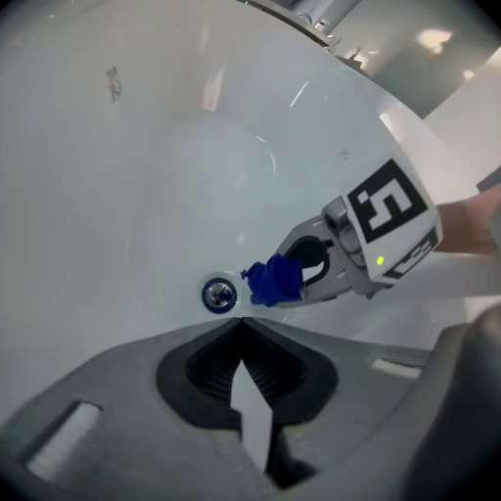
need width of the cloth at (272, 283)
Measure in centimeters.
6.6 centimeters

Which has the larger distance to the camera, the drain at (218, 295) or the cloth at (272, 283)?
the drain

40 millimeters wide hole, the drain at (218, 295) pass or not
no

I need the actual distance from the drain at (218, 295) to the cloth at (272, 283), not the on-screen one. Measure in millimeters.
124 millimeters

